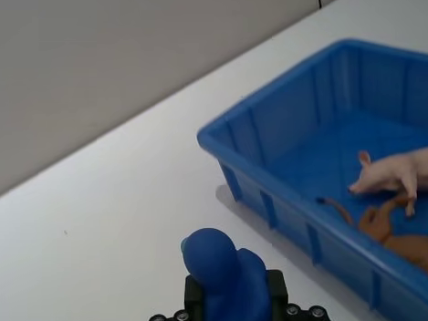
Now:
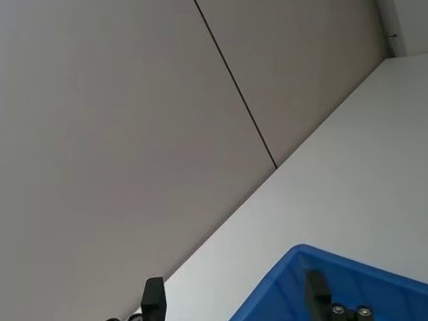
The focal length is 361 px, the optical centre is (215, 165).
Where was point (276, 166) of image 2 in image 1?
[321, 5]
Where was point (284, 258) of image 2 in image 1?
[326, 49]
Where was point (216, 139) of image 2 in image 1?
out of view
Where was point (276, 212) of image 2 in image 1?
[313, 43]
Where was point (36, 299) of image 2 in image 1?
[44, 61]
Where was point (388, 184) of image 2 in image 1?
out of view
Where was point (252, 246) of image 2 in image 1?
[280, 69]
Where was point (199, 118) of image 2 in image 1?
out of view
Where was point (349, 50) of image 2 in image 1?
out of view
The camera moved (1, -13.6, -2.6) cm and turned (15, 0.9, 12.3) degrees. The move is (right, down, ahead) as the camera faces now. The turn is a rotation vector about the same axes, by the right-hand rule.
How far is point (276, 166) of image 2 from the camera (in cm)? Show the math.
Match in image 1: (321, 5)
Lens distortion: small
With the camera's turn undone = (321, 5) rotated by (-15, -0.9, -12.3) degrees = (283, 92)
Shift in y = 92 - 166 = -74 px
Pixels from centre = 92 - 165 = -73 px
Depth = (focal length × move down - pixels from centre × move ahead) / shift = (361 × (-13.6) - (-73) × (-2.6)) / (-74) = (-4909.6 - 189.8) / (-74) = -5099.4 / (-74) = 68.9 cm
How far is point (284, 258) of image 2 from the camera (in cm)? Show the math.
Match in image 1: (326, 49)
Lens distortion: small
With the camera's turn undone = (326, 49) rotated by (-15, -0.9, -12.3) degrees = (298, 128)
Shift in y = 128 - 258 = -130 px
Pixels from centre = 128 - 165 = -37 px
Depth = (focal length × move down - pixels from centre × move ahead) / shift = (361 × (-13.6) - (-37) × (-2.6)) / (-130) = (-4909.6 - 96.2) / (-130) = -5005.8 / (-130) = 38.5 cm
